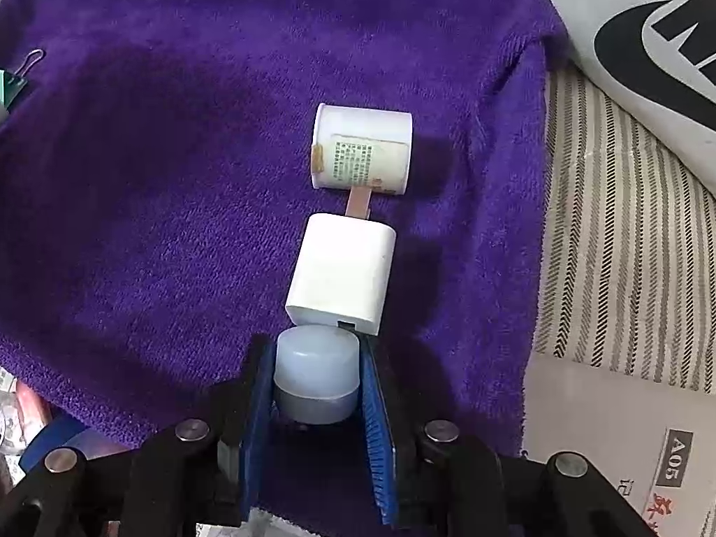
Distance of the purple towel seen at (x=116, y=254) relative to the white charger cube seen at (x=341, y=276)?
Close to 9 cm.

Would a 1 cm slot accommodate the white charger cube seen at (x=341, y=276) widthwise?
no

